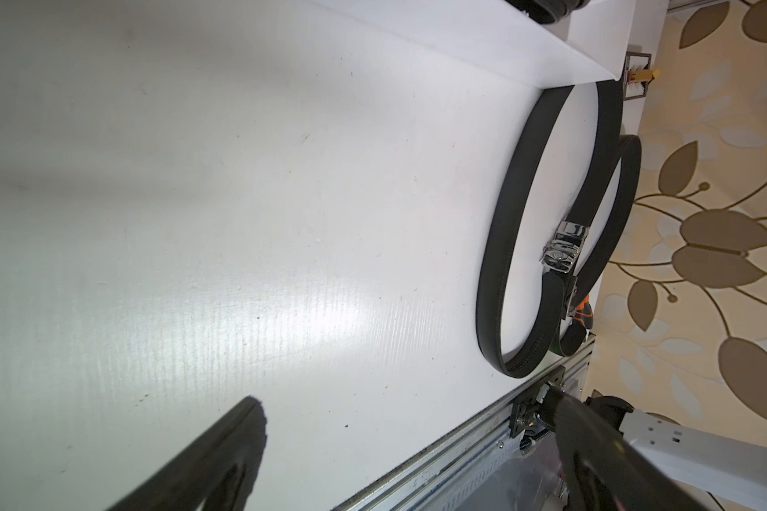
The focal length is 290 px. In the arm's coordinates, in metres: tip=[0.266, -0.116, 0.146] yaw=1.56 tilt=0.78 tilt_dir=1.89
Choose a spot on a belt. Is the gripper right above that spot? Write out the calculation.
Belt: pixel (566, 290)
Spot straight below the gripper: (270, 291)
Error right in the image ≈ 0.404 m
Error up in the image ≈ -0.097 m
Image right, in the arm's axes = (cos(yaw), sin(yaw)) = (cos(1.56), sin(1.56)) = (0.011, 1.000)
Image up, in the arm's axes = (-sin(yaw), cos(yaw)) = (-1.000, 0.011)
Move = error right · image right + error up · image up = 0.404 · (0.011, 1.000) + (-0.097) · (-1.000, 0.011) = (0.101, 0.403) m
Goal = tip + move = (0.266, -0.116) + (0.101, 0.403) = (0.367, 0.287) m
Distance to move = √(0.101² + 0.403²) = 0.415 m
Lined up (within 0.02 m)? 0.415 ≥ 0.02, so no
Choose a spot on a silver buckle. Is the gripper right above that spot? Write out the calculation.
Silver buckle: pixel (563, 248)
Spot straight below the gripper: (270, 291)
Error right in the image ≈ 0.399 m
Error up in the image ≈ -0.036 m, after correcting for the viewing angle (in raw pixels, the point is above the landing spot)
Image right, in the arm's axes = (cos(yaw), sin(yaw)) = (cos(1.56), sin(1.56)) = (0.011, 1.000)
Image up, in the arm's axes = (-sin(yaw), cos(yaw)) = (-1.000, 0.011)
Move = error right · image right + error up · image up = 0.399 · (0.011, 1.000) + (-0.036) · (-1.000, 0.011) = (0.040, 0.399) m
Goal = tip + move = (0.266, -0.116) + (0.040, 0.399) = (0.306, 0.283) m
Distance to move = √(0.040² + 0.399²) = 0.401 m
Lined up (within 0.02 m)? 0.401 ≥ 0.02, so no
